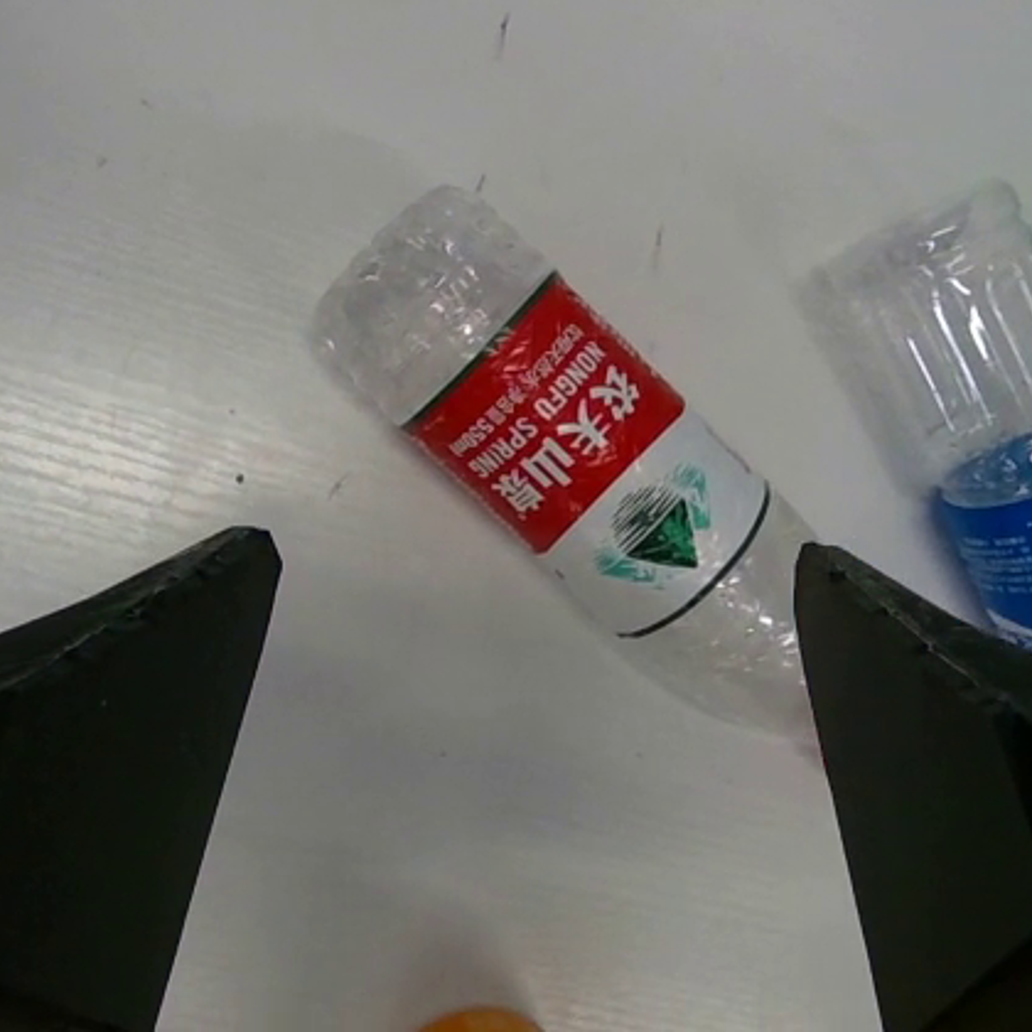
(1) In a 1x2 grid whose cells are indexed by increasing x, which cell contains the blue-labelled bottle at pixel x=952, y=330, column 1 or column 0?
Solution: column 1
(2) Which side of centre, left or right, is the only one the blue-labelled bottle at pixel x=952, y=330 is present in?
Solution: right
